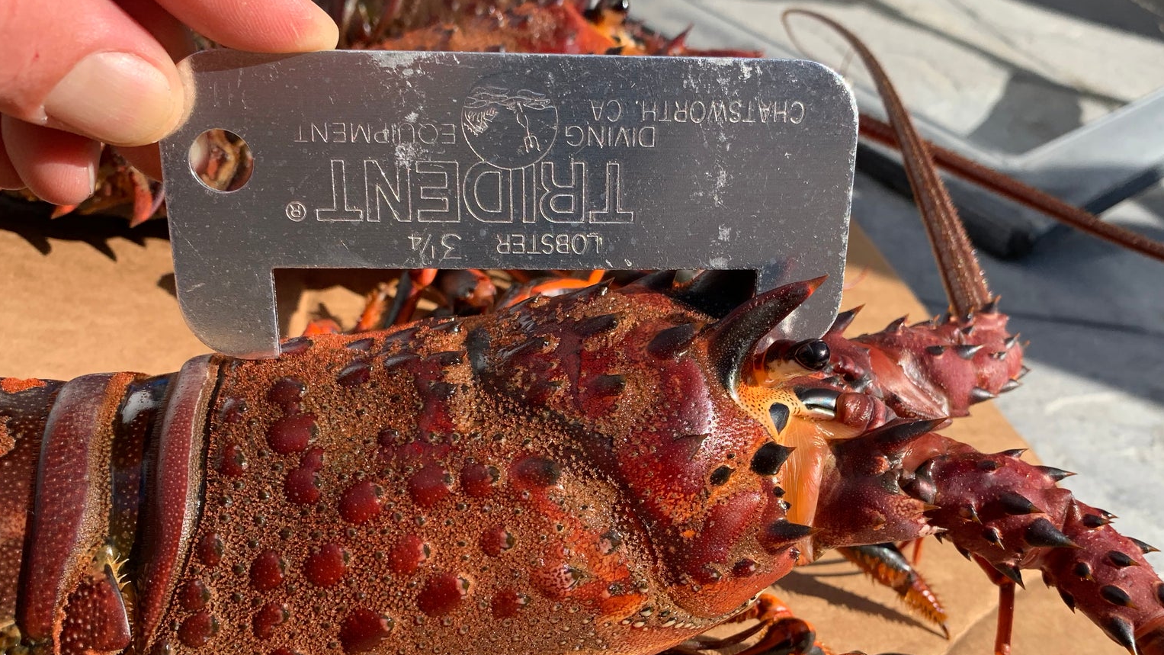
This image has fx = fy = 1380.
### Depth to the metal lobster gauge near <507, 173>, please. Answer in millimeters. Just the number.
223

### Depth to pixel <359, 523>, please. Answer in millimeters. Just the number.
227

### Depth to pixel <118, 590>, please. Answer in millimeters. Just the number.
230

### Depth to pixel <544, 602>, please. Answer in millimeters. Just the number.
230

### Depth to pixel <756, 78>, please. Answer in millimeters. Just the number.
220

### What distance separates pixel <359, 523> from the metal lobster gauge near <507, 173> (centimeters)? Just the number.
6.2

